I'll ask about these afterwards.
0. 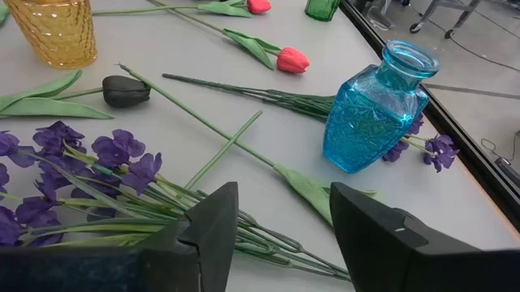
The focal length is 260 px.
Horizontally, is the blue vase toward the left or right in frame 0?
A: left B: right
B
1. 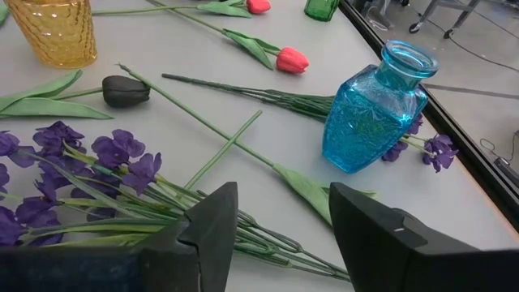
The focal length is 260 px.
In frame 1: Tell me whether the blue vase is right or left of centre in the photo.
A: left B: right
B
